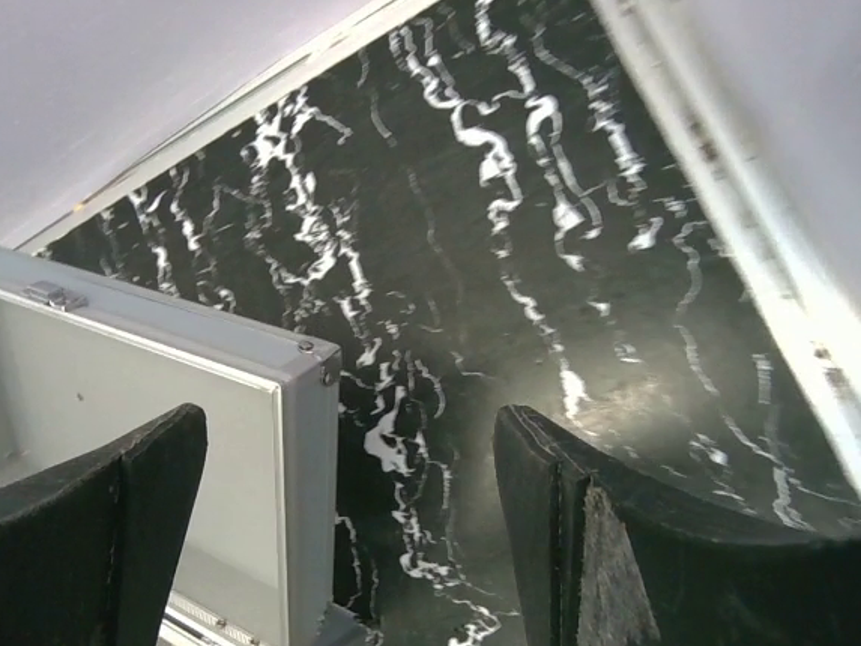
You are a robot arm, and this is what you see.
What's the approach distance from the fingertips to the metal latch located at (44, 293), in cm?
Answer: I'd say 10.1 cm.
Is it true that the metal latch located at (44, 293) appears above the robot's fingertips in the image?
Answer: Yes.
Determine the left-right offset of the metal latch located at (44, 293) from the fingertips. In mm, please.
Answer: 137 mm left to line up with the metal latch located at (44, 293).
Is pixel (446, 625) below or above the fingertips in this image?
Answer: Pixel (446, 625) appears below the fingertips in the image.
